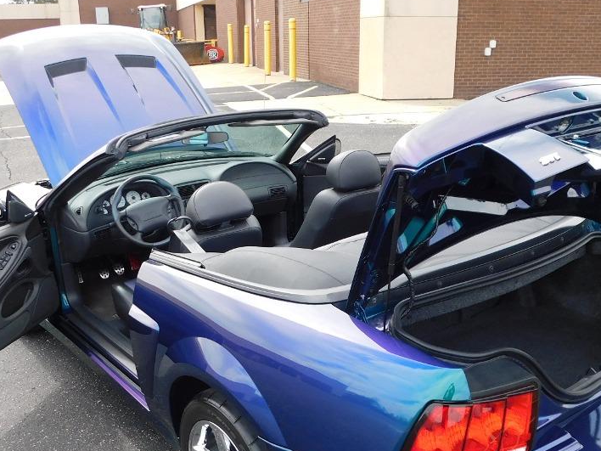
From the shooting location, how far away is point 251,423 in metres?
2.06

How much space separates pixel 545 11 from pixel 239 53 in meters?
17.7

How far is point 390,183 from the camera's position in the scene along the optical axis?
1.69 m

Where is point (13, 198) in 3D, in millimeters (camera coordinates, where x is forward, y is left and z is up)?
(3791, 1585, 144)

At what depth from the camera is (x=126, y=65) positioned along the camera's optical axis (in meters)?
4.56

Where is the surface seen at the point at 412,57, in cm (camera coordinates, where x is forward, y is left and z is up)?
(1505, -242, 361)

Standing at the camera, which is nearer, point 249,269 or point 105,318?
point 249,269

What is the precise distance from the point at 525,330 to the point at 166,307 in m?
1.39

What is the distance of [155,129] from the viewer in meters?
2.95

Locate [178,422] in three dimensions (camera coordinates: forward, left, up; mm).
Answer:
(2554, 468, -757)

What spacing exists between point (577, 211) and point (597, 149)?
98 cm

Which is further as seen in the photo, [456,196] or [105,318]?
[105,318]

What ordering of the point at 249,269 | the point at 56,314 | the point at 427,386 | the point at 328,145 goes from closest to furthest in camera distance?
the point at 427,386
the point at 249,269
the point at 56,314
the point at 328,145

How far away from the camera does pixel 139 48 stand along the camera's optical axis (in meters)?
4.70

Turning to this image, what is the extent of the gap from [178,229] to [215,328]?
3.12 feet

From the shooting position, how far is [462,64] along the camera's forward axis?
50.0 ft

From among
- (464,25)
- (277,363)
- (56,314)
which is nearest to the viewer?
(277,363)

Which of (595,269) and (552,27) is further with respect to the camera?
(552,27)

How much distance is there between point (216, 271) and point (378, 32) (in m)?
13.6

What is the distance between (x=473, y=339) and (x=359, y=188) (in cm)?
87

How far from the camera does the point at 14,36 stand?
4.43 metres

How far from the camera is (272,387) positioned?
1938mm

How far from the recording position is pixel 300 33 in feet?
69.5
